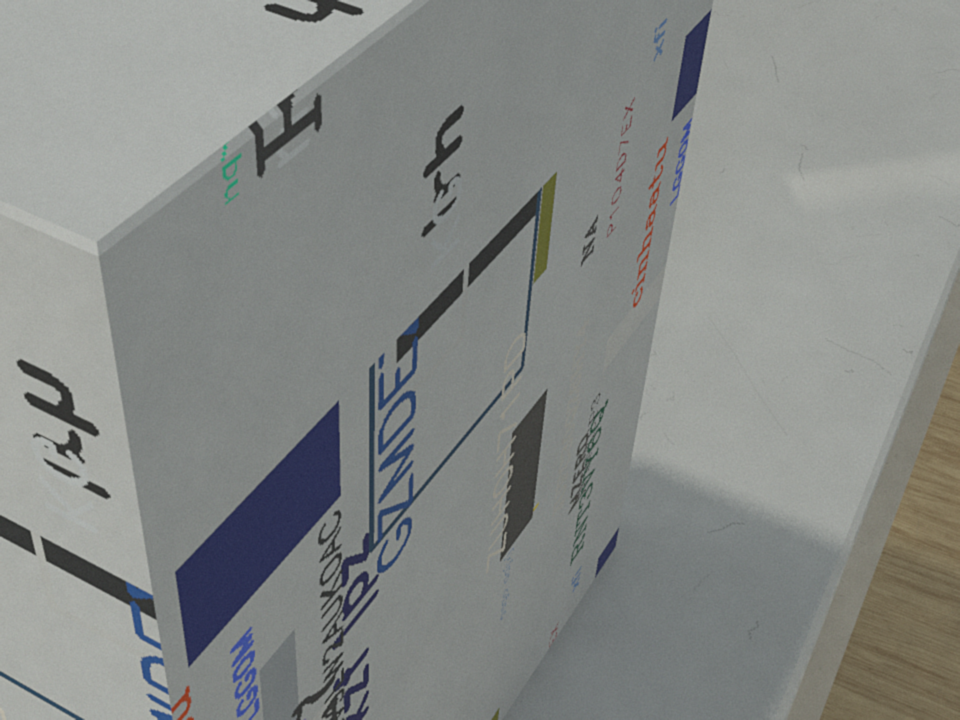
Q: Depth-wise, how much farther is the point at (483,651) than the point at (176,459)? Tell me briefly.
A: My estimate is 14.2 centimeters.
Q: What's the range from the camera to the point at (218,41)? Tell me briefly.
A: Roughly 15.6 centimeters from the viewpoint.
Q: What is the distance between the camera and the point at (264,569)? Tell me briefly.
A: I'd estimate 18.5 centimeters.
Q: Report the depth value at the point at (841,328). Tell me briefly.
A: The depth is 44.6 centimeters.
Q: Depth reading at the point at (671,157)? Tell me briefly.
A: I'd say 28.3 centimeters.
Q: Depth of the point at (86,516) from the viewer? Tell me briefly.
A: About 15.8 centimeters from the camera.
